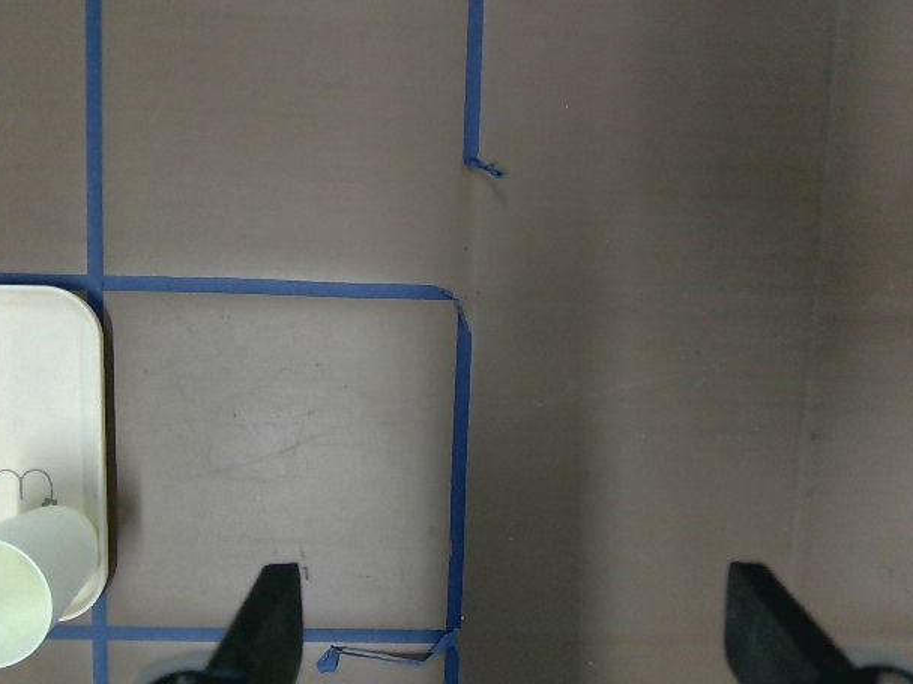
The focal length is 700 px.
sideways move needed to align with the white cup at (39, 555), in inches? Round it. left: 10
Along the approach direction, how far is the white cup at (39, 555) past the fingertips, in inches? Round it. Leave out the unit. 9
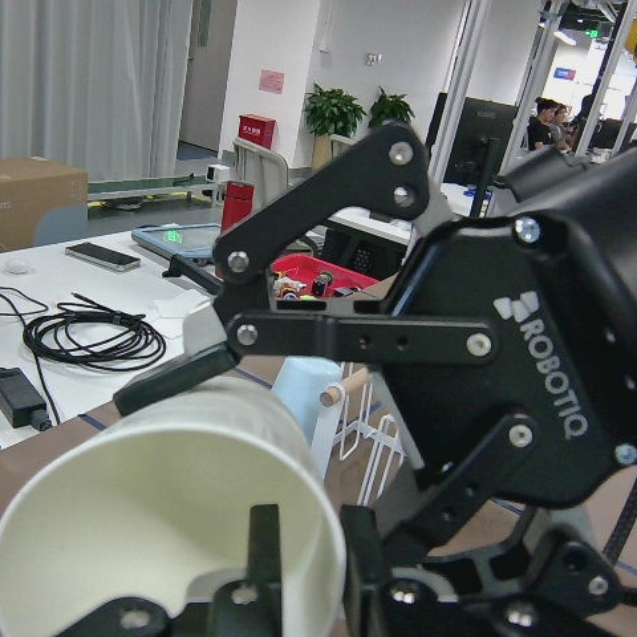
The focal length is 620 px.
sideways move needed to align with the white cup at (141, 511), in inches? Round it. left: 2
